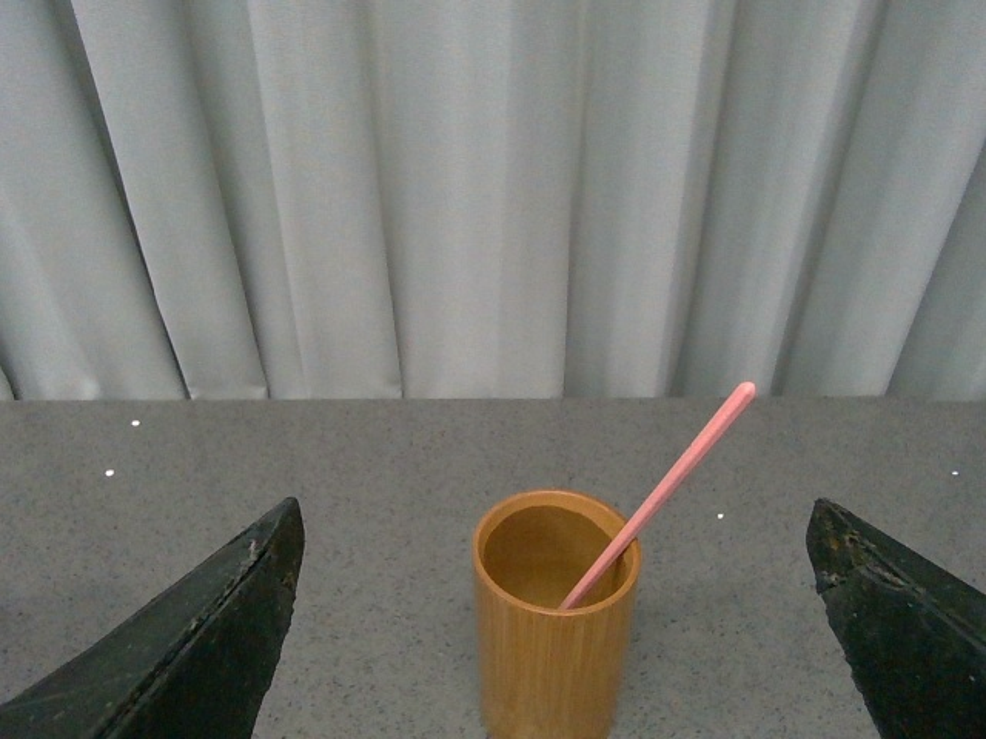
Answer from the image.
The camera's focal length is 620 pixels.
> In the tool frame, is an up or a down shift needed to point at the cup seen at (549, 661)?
down
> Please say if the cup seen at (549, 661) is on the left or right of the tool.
right
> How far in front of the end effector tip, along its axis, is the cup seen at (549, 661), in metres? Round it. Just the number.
0.11
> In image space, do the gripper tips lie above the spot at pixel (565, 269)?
no
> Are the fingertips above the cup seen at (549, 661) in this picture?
yes
